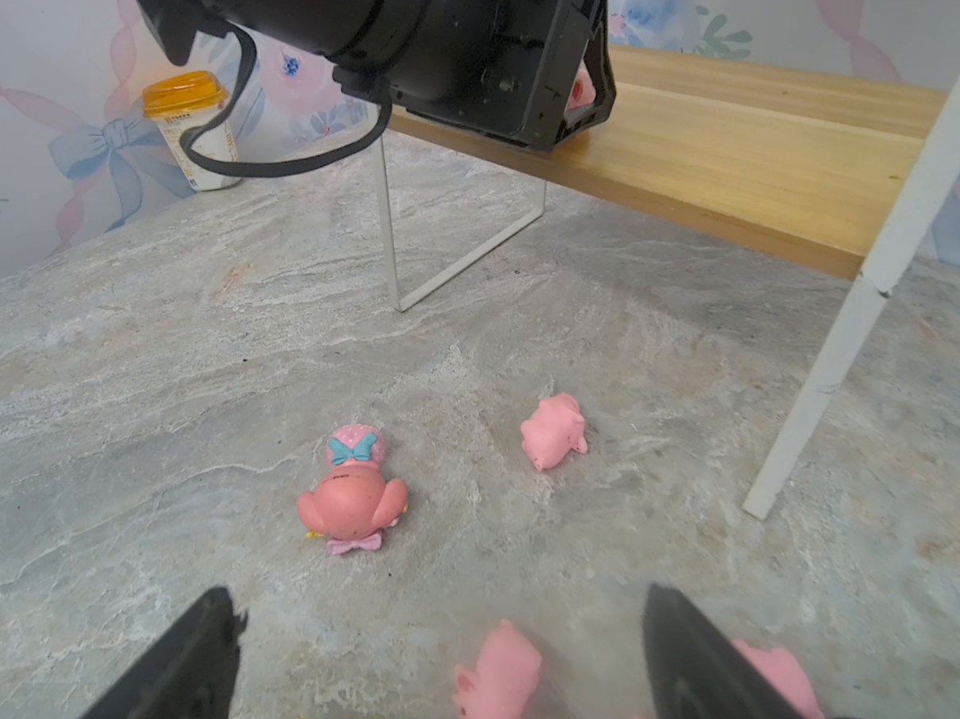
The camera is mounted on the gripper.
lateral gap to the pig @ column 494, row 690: Right by 18 mm
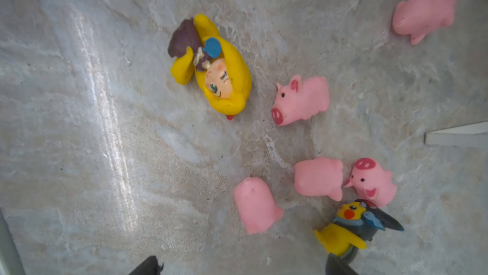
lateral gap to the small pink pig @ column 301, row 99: Right by 39 mm
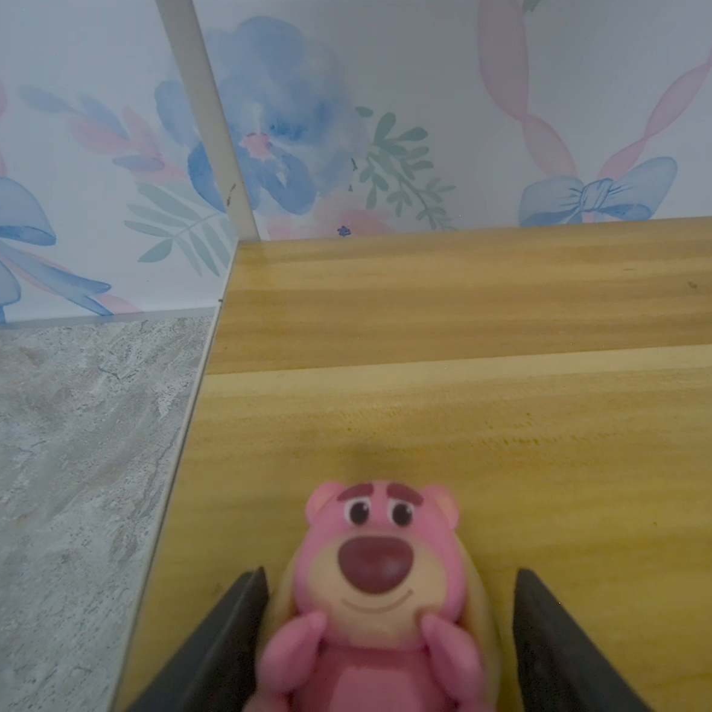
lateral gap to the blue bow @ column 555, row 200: Right by 159 mm
